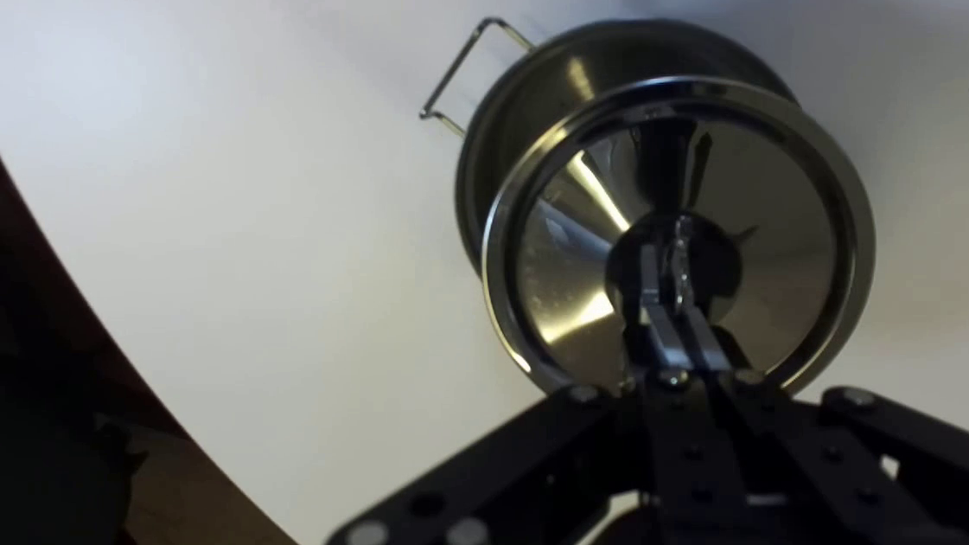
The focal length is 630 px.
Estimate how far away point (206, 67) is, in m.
0.212
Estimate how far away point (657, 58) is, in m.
0.181
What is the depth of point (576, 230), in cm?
17.4
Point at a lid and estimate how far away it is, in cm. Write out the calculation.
Location: (689, 147)
Opposite edges: (485, 233), (873, 235)
Span in pixels = sqrt((873 - 485)^2 + (235 - 233)^2) = 388 px
Actual span ≈ 10.6 cm
Distance from the camera = focal length * actual span / span in pixels = 630 * 10.6 / 388 = 17.2 cm
